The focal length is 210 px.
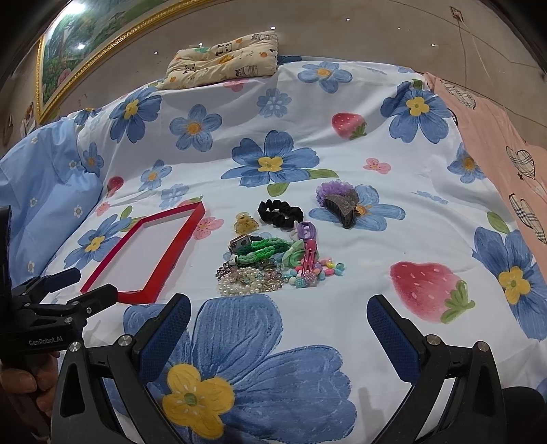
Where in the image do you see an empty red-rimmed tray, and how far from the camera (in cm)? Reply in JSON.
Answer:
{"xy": [170, 252], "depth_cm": 32.5}

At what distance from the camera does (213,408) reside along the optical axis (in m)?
0.132

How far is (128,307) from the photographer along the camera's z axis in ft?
0.710

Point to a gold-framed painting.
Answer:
[85,44]

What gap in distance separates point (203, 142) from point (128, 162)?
0.348 metres

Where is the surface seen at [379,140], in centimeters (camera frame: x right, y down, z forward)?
(31.9, -29.3, 55.6)

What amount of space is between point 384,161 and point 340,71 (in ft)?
1.183

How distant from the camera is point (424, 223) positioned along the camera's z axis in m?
0.317

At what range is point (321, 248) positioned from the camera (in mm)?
308

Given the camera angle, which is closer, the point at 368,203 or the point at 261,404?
the point at 261,404

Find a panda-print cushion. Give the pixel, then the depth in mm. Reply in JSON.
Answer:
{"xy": [222, 59], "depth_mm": 543}

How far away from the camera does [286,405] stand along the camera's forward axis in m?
0.136

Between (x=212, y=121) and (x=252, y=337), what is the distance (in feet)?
2.177

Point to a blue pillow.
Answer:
[41,178]

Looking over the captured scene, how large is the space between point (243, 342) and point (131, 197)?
69.9 centimetres

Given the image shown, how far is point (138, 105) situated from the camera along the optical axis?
539 mm

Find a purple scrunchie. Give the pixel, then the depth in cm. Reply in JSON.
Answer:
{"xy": [332, 190], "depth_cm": 40.8}

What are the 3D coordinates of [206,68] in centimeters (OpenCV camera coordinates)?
(-25.7, -59.7, 54.8)

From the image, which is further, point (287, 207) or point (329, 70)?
point (329, 70)

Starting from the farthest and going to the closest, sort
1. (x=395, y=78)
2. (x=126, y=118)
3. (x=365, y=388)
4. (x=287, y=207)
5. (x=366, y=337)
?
(x=126, y=118) → (x=395, y=78) → (x=287, y=207) → (x=366, y=337) → (x=365, y=388)

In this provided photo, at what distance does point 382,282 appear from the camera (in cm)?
22.4

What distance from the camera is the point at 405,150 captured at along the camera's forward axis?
507mm
